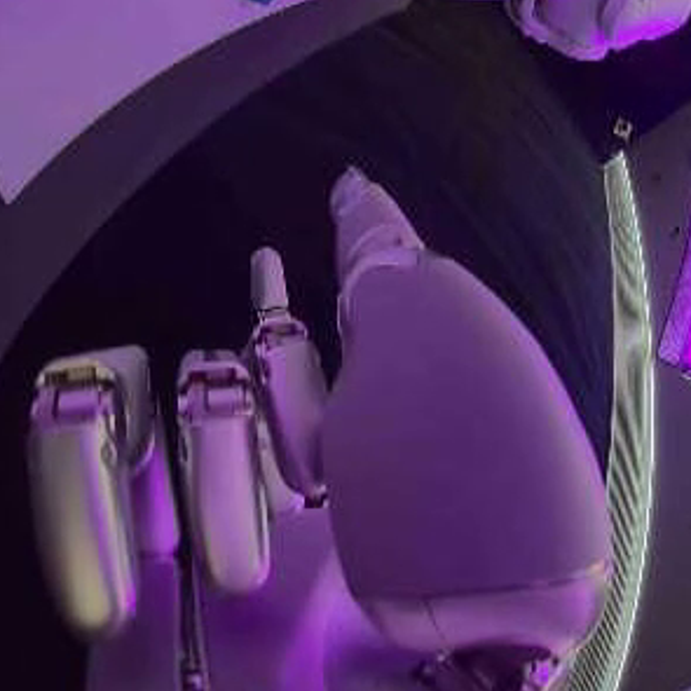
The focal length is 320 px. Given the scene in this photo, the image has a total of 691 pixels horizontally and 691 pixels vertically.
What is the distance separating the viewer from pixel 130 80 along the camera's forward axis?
0.167 m

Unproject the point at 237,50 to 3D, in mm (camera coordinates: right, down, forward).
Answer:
(-114, -243, 259)

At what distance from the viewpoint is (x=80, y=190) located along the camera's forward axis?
0.634 feet

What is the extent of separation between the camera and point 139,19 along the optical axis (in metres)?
0.136

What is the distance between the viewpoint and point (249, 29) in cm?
24.8

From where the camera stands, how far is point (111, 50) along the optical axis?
133 millimetres

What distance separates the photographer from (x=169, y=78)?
20.7cm

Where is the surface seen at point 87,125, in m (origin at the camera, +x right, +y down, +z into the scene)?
(-0.184, -0.121, 0.157)

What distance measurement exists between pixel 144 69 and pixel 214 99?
0.431ft

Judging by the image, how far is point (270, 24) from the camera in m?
0.271

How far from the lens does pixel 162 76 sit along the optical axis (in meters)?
0.197

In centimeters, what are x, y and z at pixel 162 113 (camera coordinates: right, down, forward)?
(-17.1, -16.9, 23.2)

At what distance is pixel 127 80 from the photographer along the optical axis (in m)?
0.165
